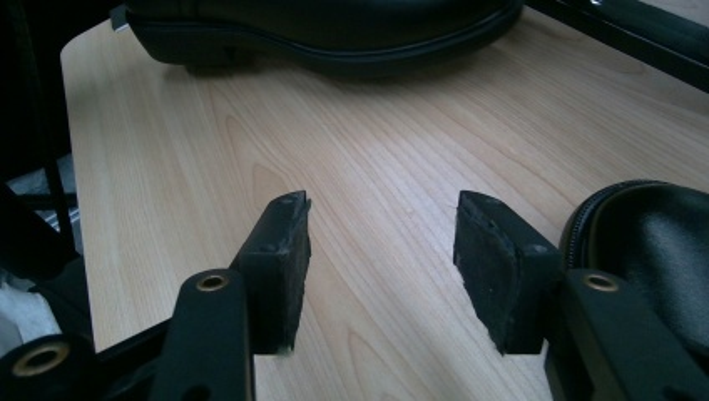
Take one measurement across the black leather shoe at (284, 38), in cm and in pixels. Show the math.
Physical size ≈ 26.1 cm
Endpoints: (137, 38), (497, 38)
Size in the image = 497 - 137 = 360 px
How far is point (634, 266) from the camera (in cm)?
12.1
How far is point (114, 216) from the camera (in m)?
0.25
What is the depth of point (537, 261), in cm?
7.2
